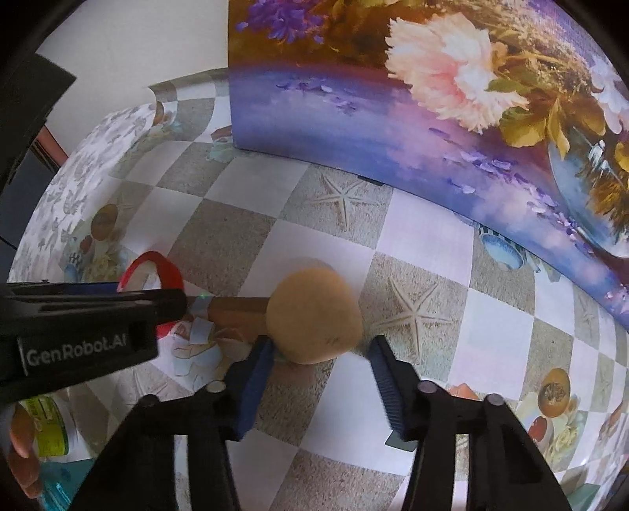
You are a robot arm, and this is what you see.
Tell me how far into the scene the large floral painting sits, measured from the camera.
[a] 3.4 inches
[b] 2.2 inches
[a] 3.4 inches
Set the gripper width for the tan ball near 313,313: how wide is it?
[a] 0.4 inches
[b] 0.9 inches
[c] 1.9 inches
[c] 1.9 inches
Report the depth value at the tan ball near 313,313.
[a] 2.1 inches
[b] 4.6 inches
[b] 4.6 inches
